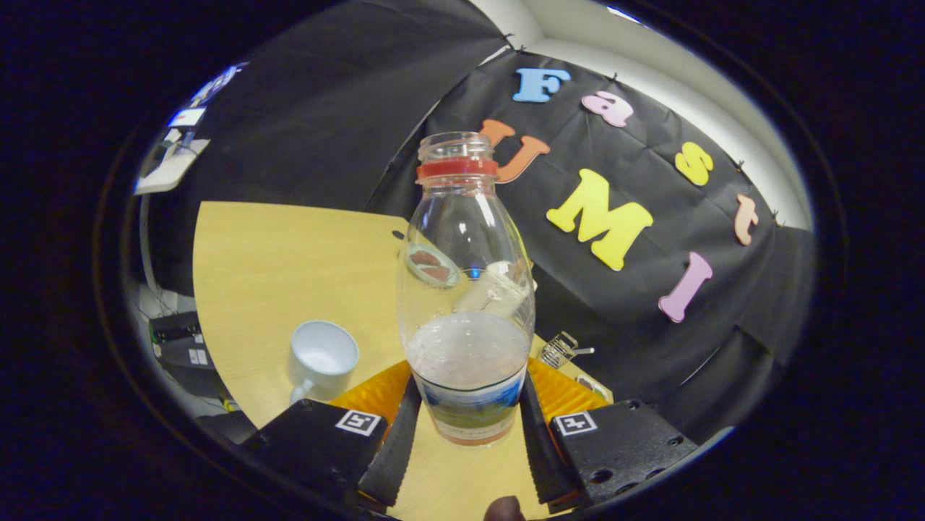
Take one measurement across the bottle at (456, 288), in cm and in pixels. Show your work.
Physical span ≈ 5.3 cm
Opposite edges: (398, 288), (533, 288)
Apparent span = 533 − 398 = 135 px
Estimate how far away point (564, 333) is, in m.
0.637
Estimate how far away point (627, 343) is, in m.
0.701
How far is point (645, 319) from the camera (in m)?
0.676
